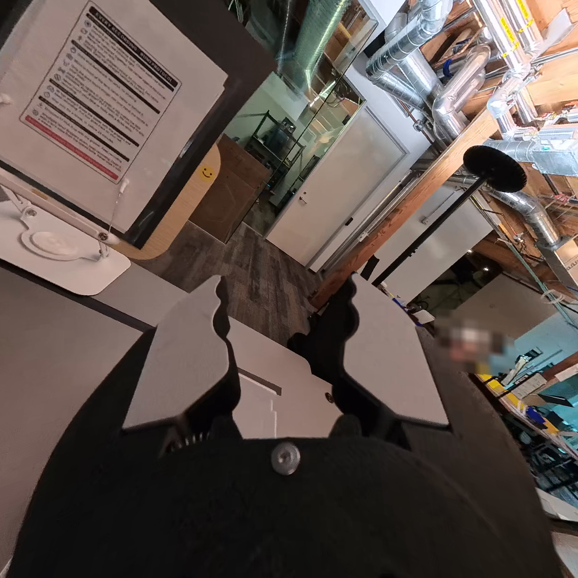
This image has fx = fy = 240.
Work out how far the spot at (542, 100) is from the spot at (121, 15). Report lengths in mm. 3268mm
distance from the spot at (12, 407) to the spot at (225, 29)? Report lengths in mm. 630mm
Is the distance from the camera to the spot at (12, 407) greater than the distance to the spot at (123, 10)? No
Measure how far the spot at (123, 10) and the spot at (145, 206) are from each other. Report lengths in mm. 245mm
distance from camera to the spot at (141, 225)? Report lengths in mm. 385mm
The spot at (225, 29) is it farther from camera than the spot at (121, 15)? Yes
